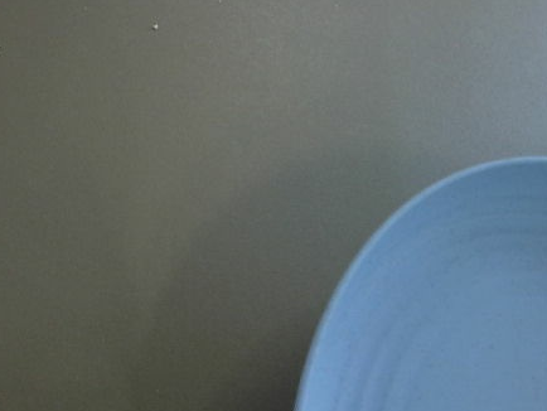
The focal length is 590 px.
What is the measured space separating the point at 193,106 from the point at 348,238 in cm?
8.9

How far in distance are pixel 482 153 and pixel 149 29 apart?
172 mm

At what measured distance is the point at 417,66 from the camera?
30.1 cm

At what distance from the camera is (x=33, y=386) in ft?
0.659

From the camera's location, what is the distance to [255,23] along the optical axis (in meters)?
0.278

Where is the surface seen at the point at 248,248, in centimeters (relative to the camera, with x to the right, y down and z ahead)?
(-1.0, 1.8, 24.2)

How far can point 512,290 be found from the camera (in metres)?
0.224

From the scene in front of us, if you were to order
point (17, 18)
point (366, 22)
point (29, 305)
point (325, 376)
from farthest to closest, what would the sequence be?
point (366, 22), point (17, 18), point (29, 305), point (325, 376)

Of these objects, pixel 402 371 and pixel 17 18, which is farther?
pixel 17 18

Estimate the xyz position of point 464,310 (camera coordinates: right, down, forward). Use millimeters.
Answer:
(69, 38, 217)

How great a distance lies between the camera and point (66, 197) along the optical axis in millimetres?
224

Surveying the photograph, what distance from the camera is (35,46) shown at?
0.787 feet

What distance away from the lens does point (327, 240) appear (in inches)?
10.00

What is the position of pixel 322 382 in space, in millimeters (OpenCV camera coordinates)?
(15, 56, 187)

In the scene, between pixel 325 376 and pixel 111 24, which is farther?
pixel 111 24

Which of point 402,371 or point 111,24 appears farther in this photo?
point 111,24

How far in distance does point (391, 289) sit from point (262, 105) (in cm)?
10.7

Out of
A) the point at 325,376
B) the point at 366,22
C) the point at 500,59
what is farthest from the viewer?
the point at 500,59

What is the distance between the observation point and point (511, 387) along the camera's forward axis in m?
0.217

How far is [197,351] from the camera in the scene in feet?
0.729

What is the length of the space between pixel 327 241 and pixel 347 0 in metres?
0.130

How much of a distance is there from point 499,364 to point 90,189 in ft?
0.549

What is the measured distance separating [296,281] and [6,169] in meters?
0.123
